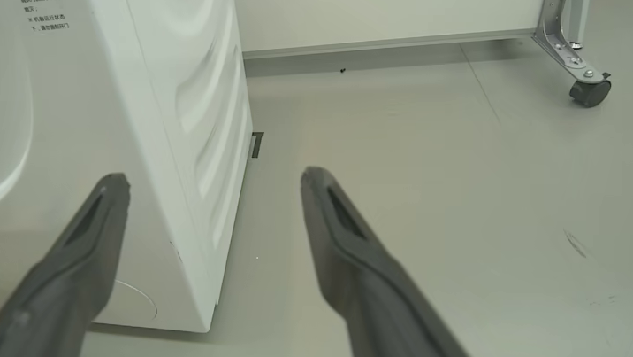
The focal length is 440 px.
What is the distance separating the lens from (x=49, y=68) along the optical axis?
11.04 inches

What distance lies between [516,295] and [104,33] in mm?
581

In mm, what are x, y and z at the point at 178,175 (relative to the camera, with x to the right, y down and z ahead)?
(-136, -2, 424)

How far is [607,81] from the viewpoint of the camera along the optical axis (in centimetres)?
87.7

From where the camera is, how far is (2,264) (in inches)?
18.03

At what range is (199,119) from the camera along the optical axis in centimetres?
48.5

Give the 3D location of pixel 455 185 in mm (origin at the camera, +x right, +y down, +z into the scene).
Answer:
(219, 8, 764)

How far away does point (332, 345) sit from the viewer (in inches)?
22.23

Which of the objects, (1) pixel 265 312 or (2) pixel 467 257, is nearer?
(1) pixel 265 312

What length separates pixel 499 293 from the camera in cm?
62.7

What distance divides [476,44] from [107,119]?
982mm

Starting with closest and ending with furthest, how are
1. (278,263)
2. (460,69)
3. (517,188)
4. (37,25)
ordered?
(37,25)
(278,263)
(517,188)
(460,69)

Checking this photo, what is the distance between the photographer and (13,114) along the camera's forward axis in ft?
1.075

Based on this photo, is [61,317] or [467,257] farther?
[467,257]

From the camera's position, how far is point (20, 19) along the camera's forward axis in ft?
0.833

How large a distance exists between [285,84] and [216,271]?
22.07 inches

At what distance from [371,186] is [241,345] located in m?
0.337

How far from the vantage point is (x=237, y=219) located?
70.7 cm

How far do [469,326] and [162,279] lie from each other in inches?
14.65

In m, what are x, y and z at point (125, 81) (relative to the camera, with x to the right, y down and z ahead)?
(-0.141, -0.072, 0.302)

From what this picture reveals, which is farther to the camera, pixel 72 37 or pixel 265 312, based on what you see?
pixel 265 312

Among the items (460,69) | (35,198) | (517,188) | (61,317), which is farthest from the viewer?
(460,69)

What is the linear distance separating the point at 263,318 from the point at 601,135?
2.160 ft
